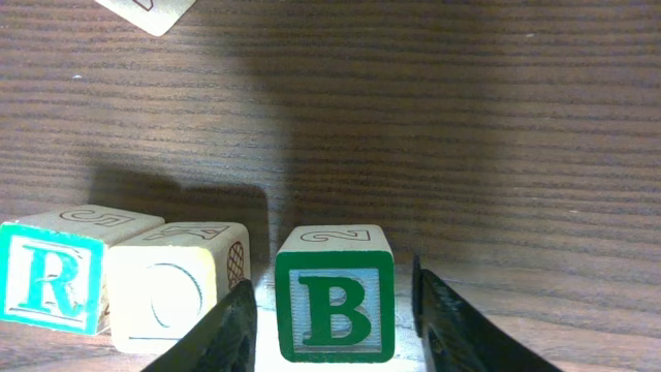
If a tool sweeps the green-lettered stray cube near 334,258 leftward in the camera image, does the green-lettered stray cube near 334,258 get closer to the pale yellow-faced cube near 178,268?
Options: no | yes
yes
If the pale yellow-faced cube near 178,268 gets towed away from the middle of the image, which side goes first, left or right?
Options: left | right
left
